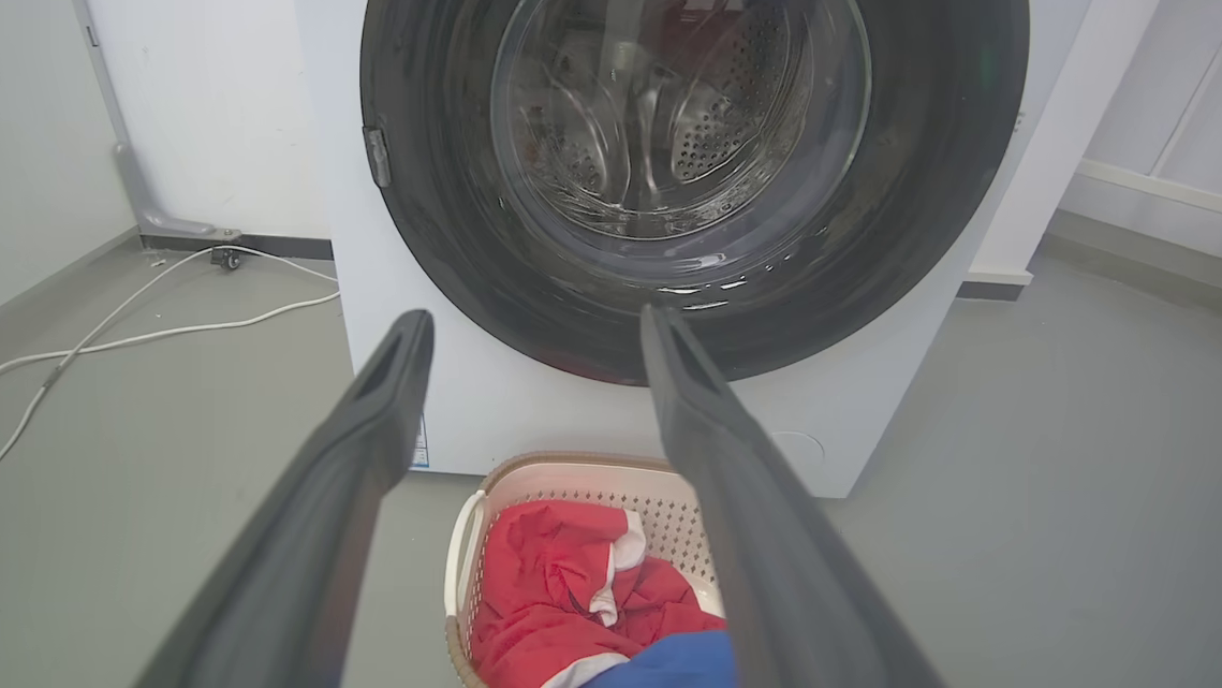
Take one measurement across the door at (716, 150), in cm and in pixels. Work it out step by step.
True span: about 48.9 cm
Edge pixels: (366, 150), (1004, 150)
Span in the image = 1004 - 366 = 638 px
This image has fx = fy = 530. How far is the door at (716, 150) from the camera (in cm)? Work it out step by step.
Distance = focal length * true span / span in the image = 530 * 48.9 / 638 = 40.6 cm
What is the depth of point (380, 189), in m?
0.439
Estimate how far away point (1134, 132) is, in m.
1.300
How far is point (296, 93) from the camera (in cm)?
99.5
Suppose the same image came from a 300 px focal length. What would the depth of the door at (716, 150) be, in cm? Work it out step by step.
Distance = focal length * true span / span in the image = 300 * 48.9 / 638 = 23.0 cm
